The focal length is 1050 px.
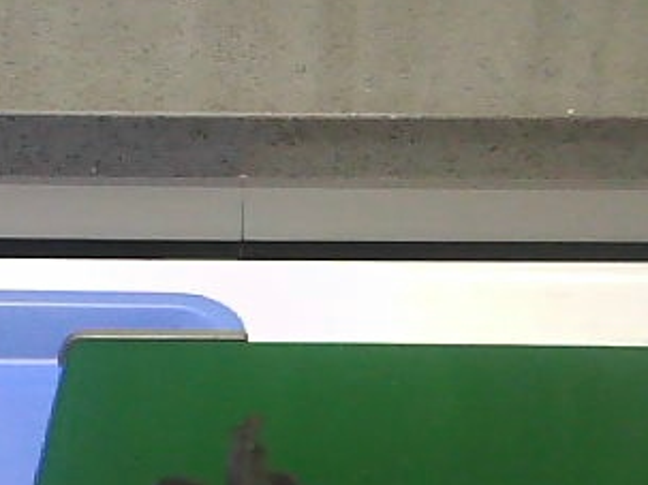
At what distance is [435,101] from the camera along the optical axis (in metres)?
0.599

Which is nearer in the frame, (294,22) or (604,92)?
(604,92)

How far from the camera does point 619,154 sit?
600 mm

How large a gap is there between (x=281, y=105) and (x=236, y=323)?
13.6 centimetres

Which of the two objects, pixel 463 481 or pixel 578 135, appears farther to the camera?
pixel 578 135

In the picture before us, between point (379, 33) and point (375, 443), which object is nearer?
point (375, 443)

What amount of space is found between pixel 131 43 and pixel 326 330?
8.95 inches

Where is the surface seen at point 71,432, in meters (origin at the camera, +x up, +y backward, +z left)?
(-0.072, -0.387, 0.095)

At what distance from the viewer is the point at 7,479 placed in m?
0.451

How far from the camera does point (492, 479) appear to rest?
37.9 centimetres

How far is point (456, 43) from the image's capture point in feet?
2.202

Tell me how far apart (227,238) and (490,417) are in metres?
0.252

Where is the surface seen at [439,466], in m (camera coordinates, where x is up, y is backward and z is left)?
(-0.082, -0.383, -0.042)

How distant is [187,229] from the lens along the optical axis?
2.008 feet

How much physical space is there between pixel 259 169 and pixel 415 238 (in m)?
0.103

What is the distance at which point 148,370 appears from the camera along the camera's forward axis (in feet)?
1.381

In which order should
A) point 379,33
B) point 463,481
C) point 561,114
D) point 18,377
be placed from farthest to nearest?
point 379,33 > point 561,114 > point 18,377 > point 463,481

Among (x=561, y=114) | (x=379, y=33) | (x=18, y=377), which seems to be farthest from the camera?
(x=379, y=33)

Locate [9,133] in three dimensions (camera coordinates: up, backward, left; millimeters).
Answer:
(60, -569, 173)

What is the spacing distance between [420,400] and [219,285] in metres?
0.209

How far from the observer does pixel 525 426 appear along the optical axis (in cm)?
40.5

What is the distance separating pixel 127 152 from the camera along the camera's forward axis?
1.904 ft
